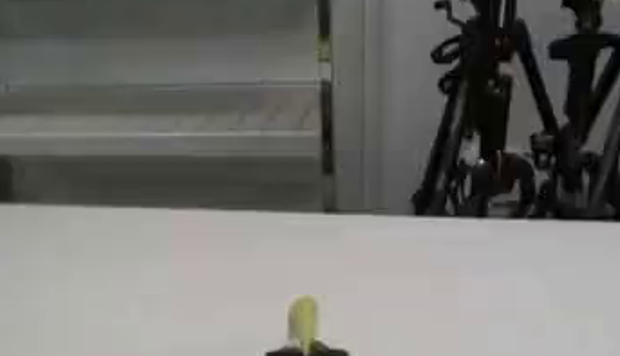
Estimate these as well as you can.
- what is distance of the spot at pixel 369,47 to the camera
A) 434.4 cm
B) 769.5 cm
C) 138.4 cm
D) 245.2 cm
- C)
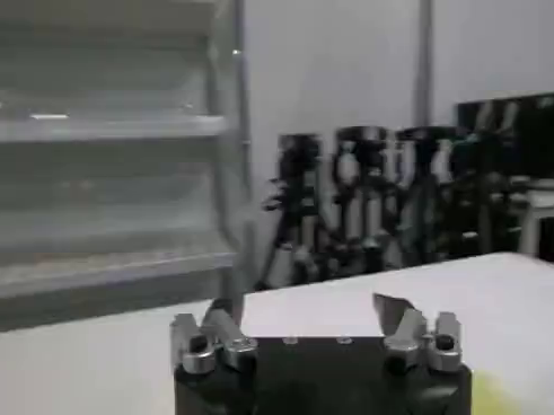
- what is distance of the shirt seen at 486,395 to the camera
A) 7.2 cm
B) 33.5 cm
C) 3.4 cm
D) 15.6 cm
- B)
